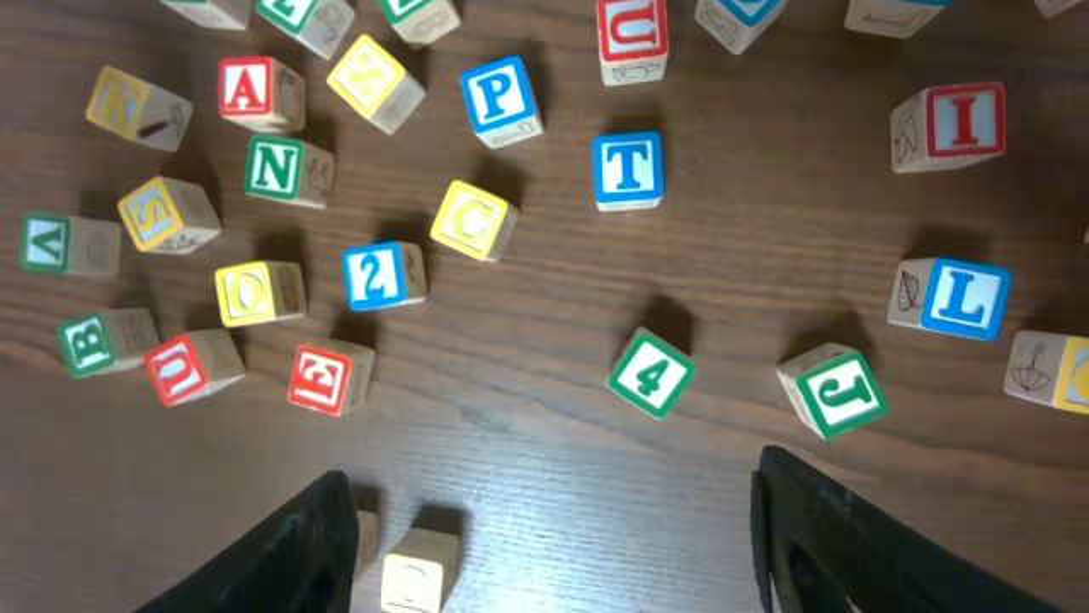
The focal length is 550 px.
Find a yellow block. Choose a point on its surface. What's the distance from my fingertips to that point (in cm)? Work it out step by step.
Where the fingertips would meet: pixel (537, 506), depth ≈ 9.5 cm
Yellow block: pixel (421, 569), depth ≈ 26.6 cm
Forward = object depth − fingertip depth = 26.6 − 9.5 = 17.1 cm
Right of the fingertips ≈ -5.7 cm
Down from the fingertips ≈ 9.4 cm
Straight-line distance = √(forward² + right² + down²) = √(17.1² + (-5.7)² + 9.4²) = 20.3 cm
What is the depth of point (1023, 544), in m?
0.25
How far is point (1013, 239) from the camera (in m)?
0.25
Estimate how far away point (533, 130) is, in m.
0.27
